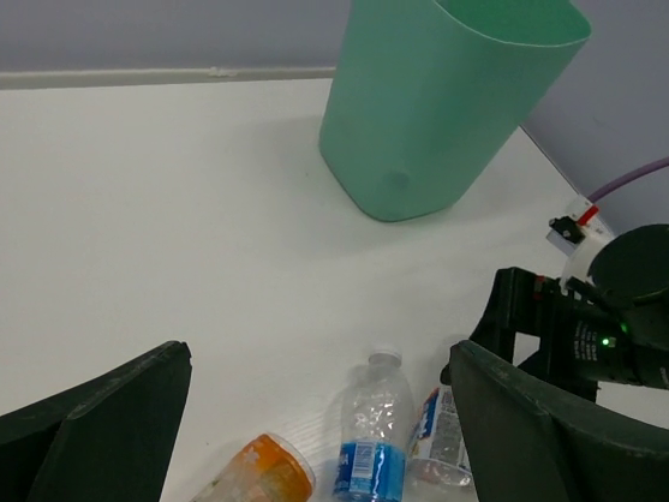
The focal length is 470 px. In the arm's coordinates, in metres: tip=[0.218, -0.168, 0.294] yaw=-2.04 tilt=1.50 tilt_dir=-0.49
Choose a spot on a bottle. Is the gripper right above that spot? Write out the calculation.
Bottle: pixel (267, 480)
Going straight down, the gripper lands at: (240, 499)
Offset right in the image ≈ 0.017 m
Offset up in the image ≈ 0.013 m
Image right, in the arm's axes = (cos(yaw), sin(yaw)) = (cos(-2.04), sin(-2.04)) = (-0.452, -0.892)
Image up, in the arm's axes = (-sin(yaw), cos(yaw)) = (0.892, -0.452)
Move = offset right · image right + offset up · image up = 0.017 · (-0.452, -0.892) + 0.013 · (0.892, -0.452) = (0.004, -0.021) m
Target = tip + move = (0.218, -0.168) + (0.004, -0.021) = (0.222, -0.189) m
Length of the move = √(0.004² + (-0.021)²) = 0.021 m
Lined up (within 0.02 m)? 0.021 ≥ 0.02, so no
